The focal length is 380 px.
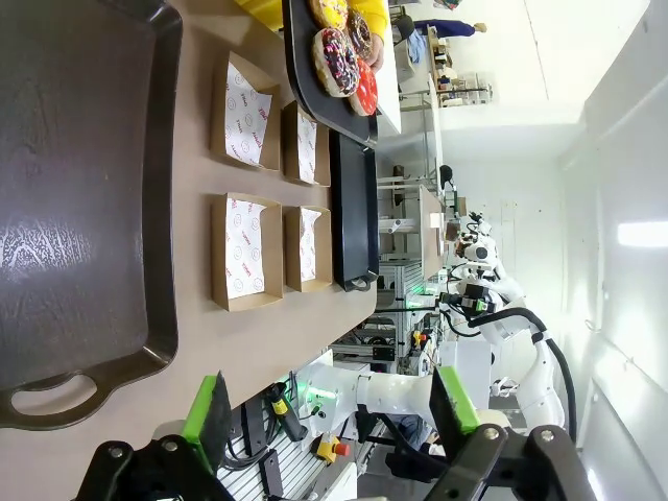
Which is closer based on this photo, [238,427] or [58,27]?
[58,27]

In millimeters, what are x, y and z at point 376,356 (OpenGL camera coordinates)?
(292, -684, -2498)

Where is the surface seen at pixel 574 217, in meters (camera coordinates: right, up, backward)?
(2.876, 0.455, -3.862)

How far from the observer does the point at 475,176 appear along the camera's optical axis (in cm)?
446.0

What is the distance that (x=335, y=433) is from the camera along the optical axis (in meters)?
1.10

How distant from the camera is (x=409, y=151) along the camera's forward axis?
4.39 meters

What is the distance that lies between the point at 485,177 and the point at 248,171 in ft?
14.65

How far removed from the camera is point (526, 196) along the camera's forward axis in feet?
13.80

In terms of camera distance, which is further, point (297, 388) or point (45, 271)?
point (297, 388)

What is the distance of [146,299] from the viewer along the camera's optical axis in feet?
1.15

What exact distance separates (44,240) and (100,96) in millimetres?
144

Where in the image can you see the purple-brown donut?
(336, 61)

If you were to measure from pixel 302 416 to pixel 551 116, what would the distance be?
4288 mm

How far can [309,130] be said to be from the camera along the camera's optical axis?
0.70m

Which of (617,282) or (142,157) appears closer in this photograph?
(142,157)

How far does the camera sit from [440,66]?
412.3cm

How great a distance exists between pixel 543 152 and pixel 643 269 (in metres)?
2.20

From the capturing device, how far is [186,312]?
407 mm
